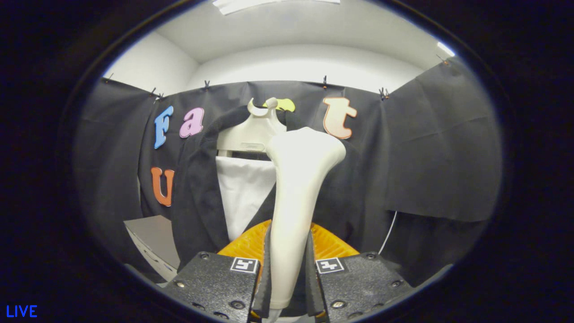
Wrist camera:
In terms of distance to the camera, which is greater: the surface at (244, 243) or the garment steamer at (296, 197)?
The garment steamer at (296, 197).

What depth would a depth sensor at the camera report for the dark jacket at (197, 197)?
~19.6cm.

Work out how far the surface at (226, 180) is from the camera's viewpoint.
~22.5cm.

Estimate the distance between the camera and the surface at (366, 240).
~53.3cm.

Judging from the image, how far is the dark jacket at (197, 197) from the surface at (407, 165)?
~74.1cm.

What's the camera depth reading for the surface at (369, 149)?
~66.1cm.

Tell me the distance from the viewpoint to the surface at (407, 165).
~48.9cm.

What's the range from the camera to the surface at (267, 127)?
~25.8cm.

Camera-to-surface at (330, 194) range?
~20.1cm.

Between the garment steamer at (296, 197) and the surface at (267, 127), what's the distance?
~18.4cm.

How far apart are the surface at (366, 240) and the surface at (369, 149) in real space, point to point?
~52.7cm.

